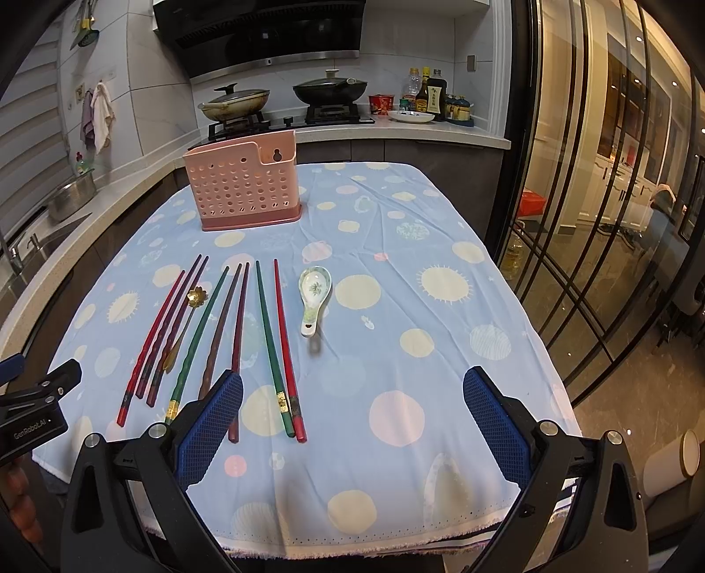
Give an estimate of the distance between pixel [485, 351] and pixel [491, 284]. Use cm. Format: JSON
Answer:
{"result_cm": 11.1}
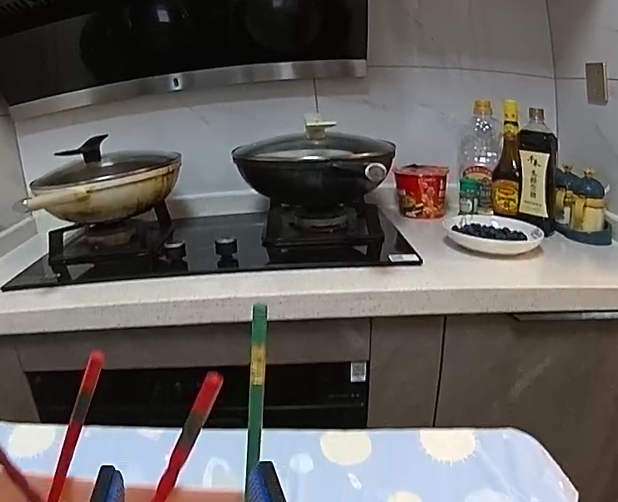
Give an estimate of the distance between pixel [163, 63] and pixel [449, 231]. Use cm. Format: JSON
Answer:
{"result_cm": 73.2}
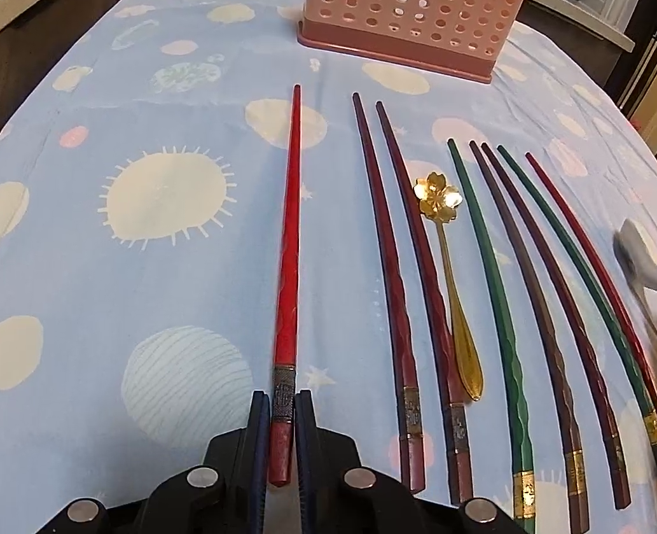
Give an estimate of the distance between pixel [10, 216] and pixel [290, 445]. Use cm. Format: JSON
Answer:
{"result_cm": 18.5}
